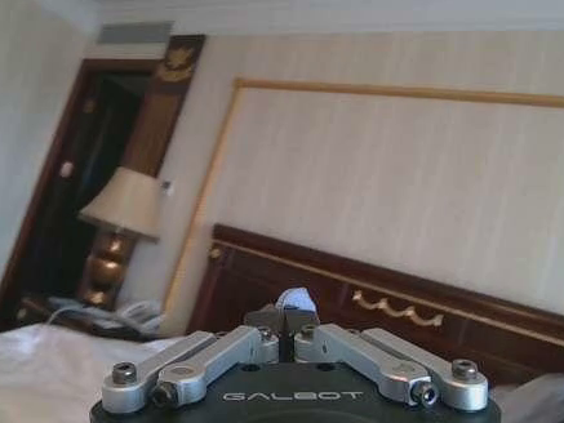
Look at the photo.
Checking: how far is the spot at pixel column 546, row 263 from my camera right now? Tell me briefly.
Roughly 1.85m.
The spot at pixel column 261, row 174 — depth? Tell me briefly.
Roughly 2.58m.
Determine whether the spot at pixel column 192, row 231 is positioned farther from the camera than the spot at pixel column 69, row 54. True or false?
False.
From the camera's point of view, is the spot at pixel column 119, row 143 or the spot at pixel column 502, row 9 farther away? Tell me briefly.
The spot at pixel column 119, row 143 is further away.
how far the spot at pixel column 69, row 54 from the spot at pixel column 398, row 268
Tell me briefly.
approx 2.86m
Distance of the spot at pixel column 502, row 9 relative to the spot at pixel column 546, row 263? Tell me briefly.
Estimated: 1.09m.
Can you tell how far the spot at pixel column 398, row 268 is from the camera? Tell me briefly.
Estimated at 2.11m.
